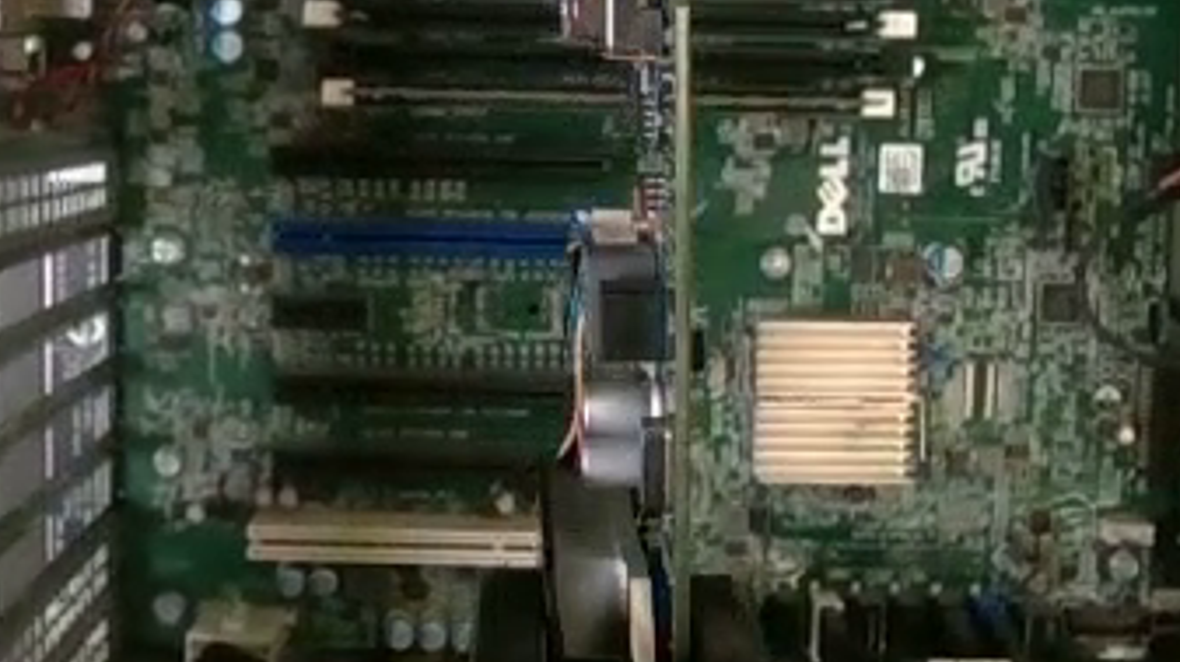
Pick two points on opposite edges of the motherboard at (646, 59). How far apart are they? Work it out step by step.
Physical span ≈ 28.4 cm
Endpoints: (113, 59), (1178, 59)
Apparent span = 1178 - 113 = 1065 px
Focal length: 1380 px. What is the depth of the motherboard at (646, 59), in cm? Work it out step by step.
Distance = focal length × physical span / apparent span = 1380 × 28.4 / 1065 = 36.8 cm
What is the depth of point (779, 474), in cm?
36.9
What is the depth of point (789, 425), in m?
0.37
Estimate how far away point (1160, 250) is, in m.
0.37
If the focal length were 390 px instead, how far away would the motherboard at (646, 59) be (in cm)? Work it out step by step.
Distance = focal length × physical span / apparent span = 390 × 28.4 / 1065 = 10.4 cm
